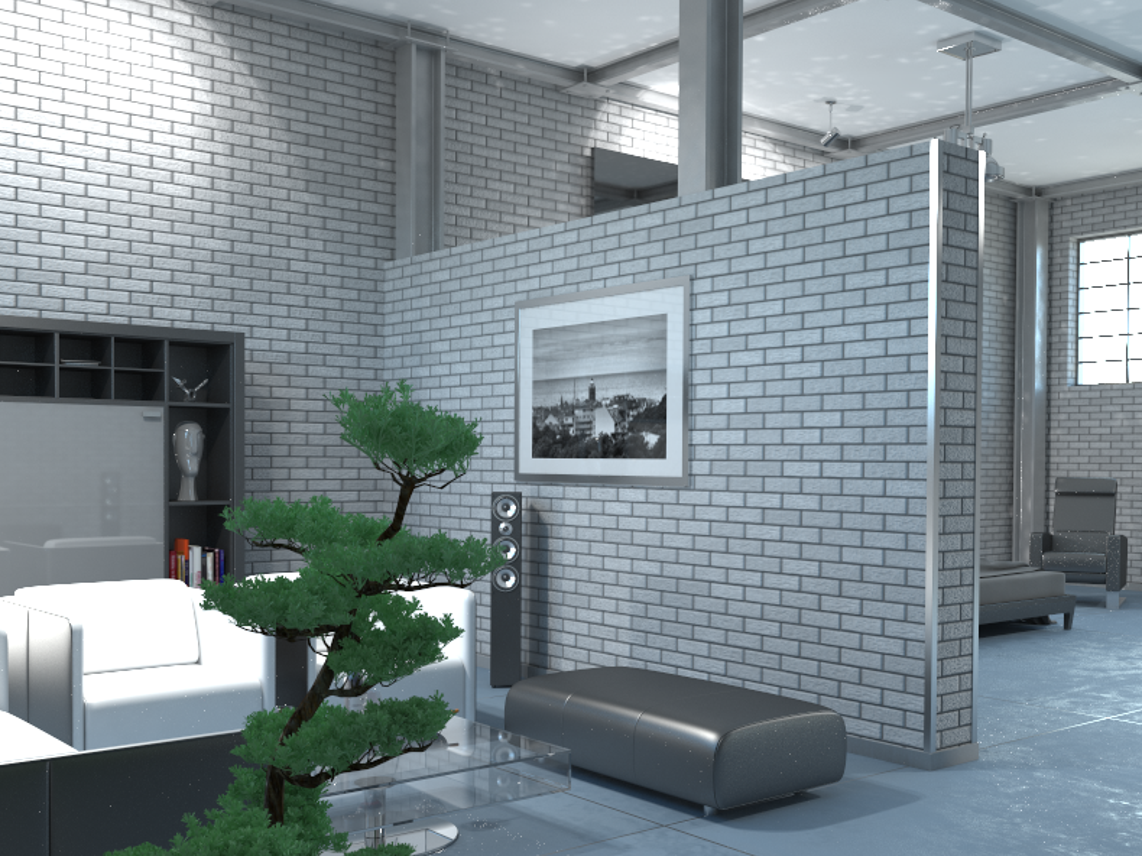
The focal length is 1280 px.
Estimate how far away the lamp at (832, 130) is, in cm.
993.5
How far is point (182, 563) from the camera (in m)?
7.077
